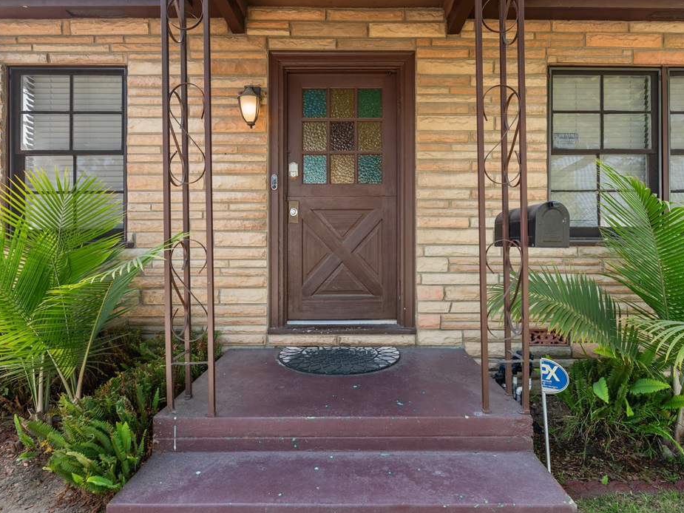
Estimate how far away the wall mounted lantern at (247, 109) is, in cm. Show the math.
Edge pixels: (255, 85), (250, 127)
Real size ≈ 30.9 cm
Size in pixels = √((255 - 250)² + (127 - 85)²) = 42 px
Focal length ≈ 460 px
Distance from the camera = focal length × real size / size in pixels = 460 × 30.9 / 42 = 338.4 cm
